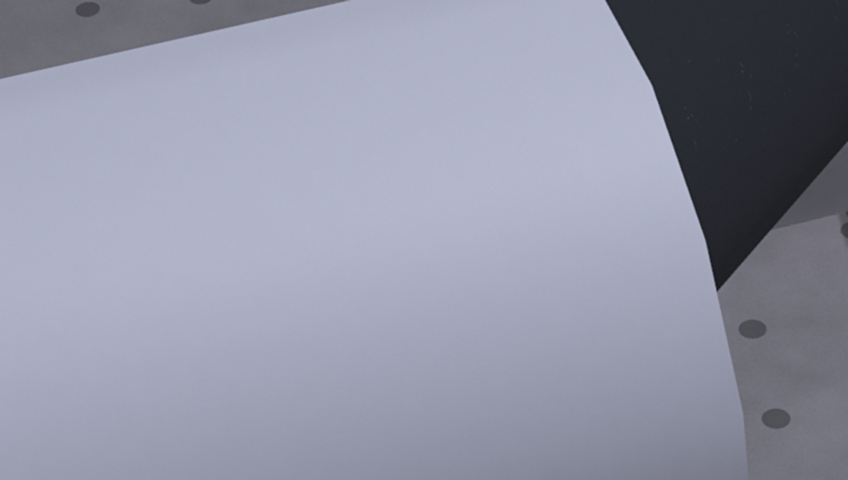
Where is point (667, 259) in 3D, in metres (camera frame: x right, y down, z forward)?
(0.028, 0.002, 0.405)

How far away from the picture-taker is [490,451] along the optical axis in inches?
15.83

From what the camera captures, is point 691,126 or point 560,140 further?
point 691,126

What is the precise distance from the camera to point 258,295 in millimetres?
399

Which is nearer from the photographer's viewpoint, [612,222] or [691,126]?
[612,222]

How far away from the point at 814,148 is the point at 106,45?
2.765ft

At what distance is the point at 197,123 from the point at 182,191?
12mm

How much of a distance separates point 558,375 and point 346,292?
2.7 cm

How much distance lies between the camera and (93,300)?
0.398 metres

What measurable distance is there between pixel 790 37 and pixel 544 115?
247mm

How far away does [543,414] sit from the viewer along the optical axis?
403 millimetres

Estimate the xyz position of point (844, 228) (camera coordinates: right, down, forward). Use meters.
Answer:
(0.165, -0.005, 1.369)

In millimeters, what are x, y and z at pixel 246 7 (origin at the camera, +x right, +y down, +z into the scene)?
(-76, -100, 1497)

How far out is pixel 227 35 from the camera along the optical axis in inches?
17.19

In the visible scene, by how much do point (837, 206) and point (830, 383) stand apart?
53.7cm

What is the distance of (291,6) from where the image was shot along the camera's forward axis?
1496 mm

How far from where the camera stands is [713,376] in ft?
1.335

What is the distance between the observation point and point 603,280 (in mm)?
404

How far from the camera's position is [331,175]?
1.332 feet
